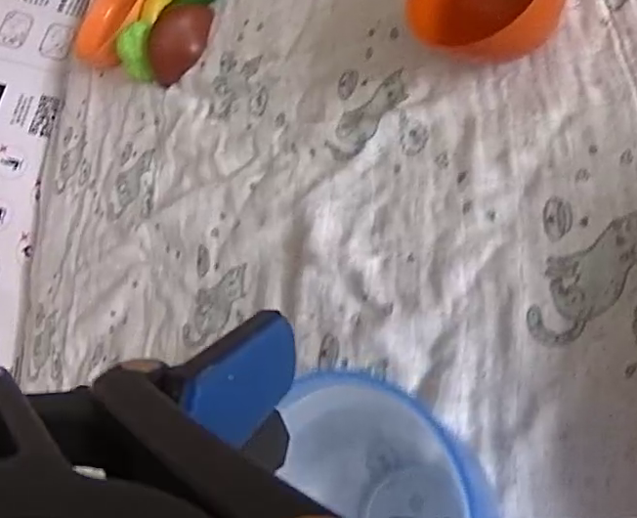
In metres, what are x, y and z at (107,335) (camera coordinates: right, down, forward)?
(-0.126, 0.047, 0.417)

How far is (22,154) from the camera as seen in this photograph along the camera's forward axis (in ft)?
1.985

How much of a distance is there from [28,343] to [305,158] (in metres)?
0.286

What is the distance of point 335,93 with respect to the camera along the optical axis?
33.9 centimetres

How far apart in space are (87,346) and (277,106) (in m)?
0.193

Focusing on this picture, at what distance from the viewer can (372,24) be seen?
33.5cm

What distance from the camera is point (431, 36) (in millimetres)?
273

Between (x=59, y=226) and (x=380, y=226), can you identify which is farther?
(x=59, y=226)

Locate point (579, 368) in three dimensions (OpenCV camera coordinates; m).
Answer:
(0.082, 0.037, 0.221)

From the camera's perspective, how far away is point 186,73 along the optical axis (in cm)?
44.2

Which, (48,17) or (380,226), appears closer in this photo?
(380,226)

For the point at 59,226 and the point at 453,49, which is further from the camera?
the point at 59,226

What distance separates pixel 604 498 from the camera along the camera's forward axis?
0.204 metres

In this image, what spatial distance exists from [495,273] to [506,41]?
0.275 feet

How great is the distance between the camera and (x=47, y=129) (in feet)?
2.034

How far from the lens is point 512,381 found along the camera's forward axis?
23.6 cm

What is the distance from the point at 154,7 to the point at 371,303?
0.287m

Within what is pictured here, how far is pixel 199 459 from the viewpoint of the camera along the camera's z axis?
78 mm

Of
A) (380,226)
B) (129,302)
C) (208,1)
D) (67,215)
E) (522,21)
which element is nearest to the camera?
(522,21)

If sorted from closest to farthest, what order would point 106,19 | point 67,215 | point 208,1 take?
point 208,1 → point 67,215 → point 106,19

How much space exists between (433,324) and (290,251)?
3.41 inches

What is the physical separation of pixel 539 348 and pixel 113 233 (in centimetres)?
29.5

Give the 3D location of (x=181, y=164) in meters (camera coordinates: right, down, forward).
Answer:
(-0.080, -0.051, 0.410)
